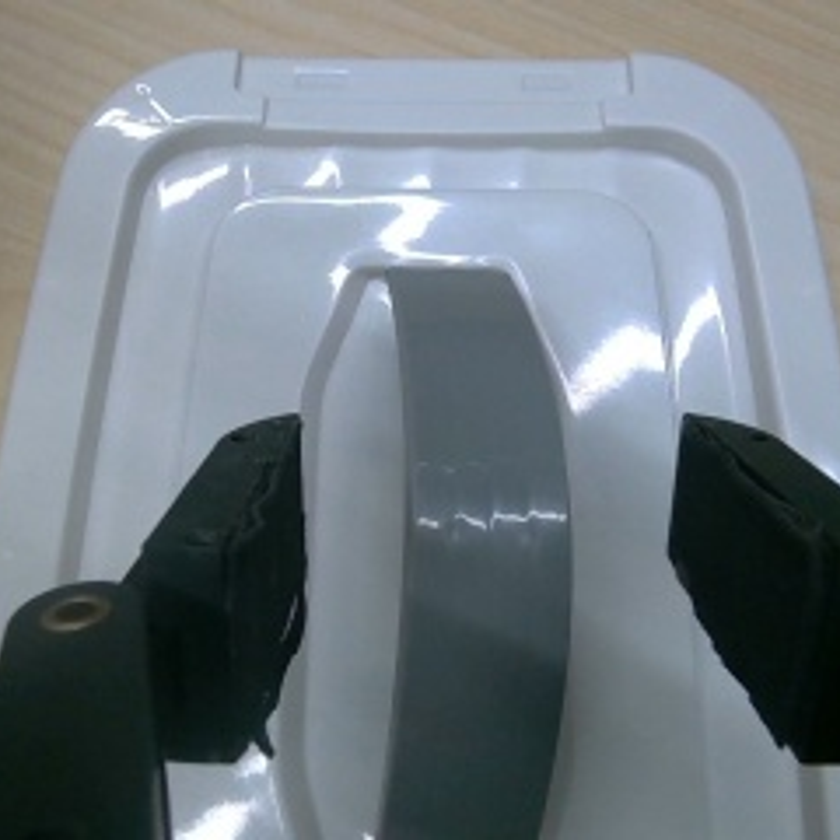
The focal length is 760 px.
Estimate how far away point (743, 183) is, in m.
0.173
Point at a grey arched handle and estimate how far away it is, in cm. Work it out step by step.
Position in the image: (488, 551)
Endpoints: (407, 554), (568, 556)
Span in pixels = sqrt((568 - 407)**2 + (556 - 554)**2) = 161 px
True span ~ 2.3 cm
Distance = focal length * true span / span in pixels = 760 * 2.3 / 161 = 10.9 cm
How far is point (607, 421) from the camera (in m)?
0.162
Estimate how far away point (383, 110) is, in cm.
17.8
